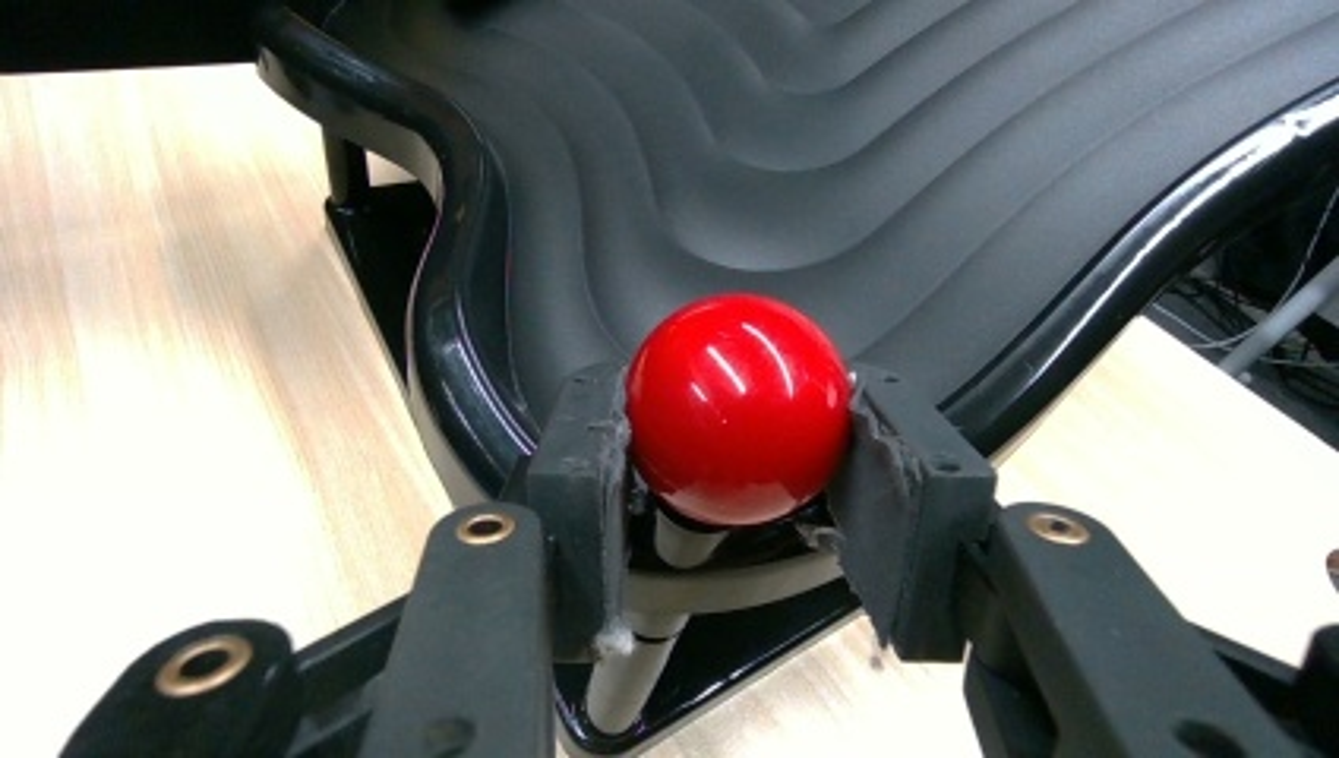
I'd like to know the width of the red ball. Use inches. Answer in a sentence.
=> It measures about 1.1 inches.
